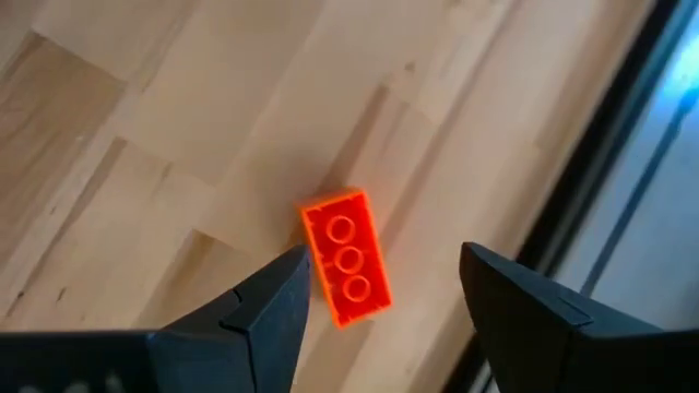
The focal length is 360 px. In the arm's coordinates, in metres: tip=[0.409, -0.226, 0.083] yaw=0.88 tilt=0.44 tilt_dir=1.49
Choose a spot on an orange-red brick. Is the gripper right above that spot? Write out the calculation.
Orange-red brick: at (347, 271)
Going straight down, the gripper lands at: (330, 222)
Error right in the image ≈ 0.008 m
Error up in the image ≈ -0.024 m
Image right, in the arm's axes = (cos(yaw), sin(yaw)) = (cos(0.88), sin(0.88)) = (0.637, 0.771)
Image up, in the arm's axes = (-sin(yaw), cos(yaw)) = (-0.771, 0.637)
Move = error right * image right + error up * image up = 0.008 * (0.637, 0.771) + (-0.024) * (-0.771, 0.637) = (0.024, -0.009) m
Target = tip + move = (0.409, -0.226) + (0.024, -0.009) = (0.433, -0.235) m
Length of the move = sqrt(0.024^2 + (-0.009)^2) = 0.026 m
Lined up (within 0.02 m)? 0.026 >= 0.02, so no
